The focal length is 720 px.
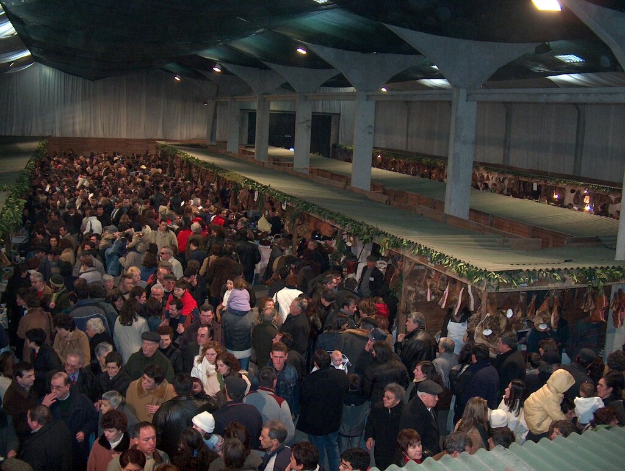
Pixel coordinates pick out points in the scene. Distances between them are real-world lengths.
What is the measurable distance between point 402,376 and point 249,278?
21.1 feet

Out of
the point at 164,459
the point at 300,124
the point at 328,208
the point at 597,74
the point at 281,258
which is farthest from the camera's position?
the point at 300,124

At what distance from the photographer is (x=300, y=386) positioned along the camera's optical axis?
6922 mm

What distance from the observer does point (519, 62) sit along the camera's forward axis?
19.0 metres

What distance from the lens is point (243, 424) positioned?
5.81m

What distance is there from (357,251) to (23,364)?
7.32m

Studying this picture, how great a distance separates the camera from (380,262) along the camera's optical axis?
1155 cm

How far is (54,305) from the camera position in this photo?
28.6 ft

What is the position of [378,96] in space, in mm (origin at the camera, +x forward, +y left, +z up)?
(18984, -1734, 3652)

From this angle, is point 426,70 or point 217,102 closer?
point 426,70

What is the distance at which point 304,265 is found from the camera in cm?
1168

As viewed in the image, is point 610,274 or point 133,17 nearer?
point 610,274

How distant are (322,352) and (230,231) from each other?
23.7 ft

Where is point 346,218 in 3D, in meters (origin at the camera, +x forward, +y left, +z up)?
(12.41, -0.59, 0.29)

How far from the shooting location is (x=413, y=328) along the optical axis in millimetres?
8227

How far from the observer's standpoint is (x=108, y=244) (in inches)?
495

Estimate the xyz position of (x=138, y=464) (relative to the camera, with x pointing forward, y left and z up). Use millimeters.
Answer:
(4910, 1180, -1552)

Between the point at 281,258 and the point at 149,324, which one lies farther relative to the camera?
the point at 281,258

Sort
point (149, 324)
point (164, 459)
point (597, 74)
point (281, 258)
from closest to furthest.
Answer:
point (164, 459) < point (149, 324) < point (281, 258) < point (597, 74)

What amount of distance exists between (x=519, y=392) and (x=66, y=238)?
795cm

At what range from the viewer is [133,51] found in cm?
1903

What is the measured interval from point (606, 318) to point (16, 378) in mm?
7247

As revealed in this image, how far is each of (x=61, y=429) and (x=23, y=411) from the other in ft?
2.61
